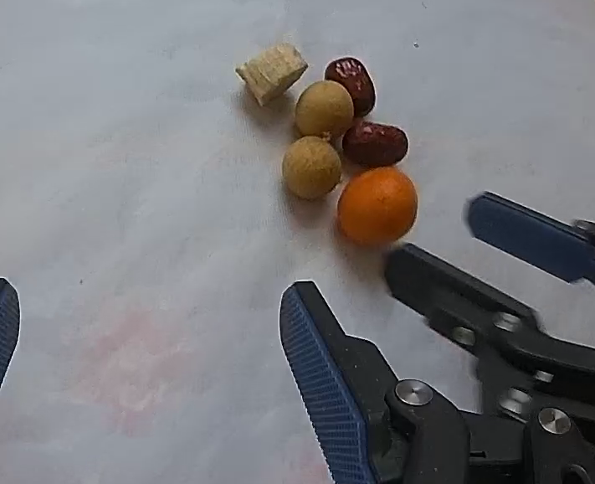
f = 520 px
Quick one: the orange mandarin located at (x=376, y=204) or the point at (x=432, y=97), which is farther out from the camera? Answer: The point at (x=432, y=97).
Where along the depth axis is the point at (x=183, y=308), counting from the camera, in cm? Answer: About 17.6cm.
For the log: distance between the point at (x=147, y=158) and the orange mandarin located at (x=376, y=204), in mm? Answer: About 88mm.
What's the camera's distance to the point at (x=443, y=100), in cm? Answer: About 25.9cm.
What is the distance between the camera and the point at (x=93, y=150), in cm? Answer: About 18.1cm.
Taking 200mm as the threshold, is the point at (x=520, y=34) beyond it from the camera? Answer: Yes.
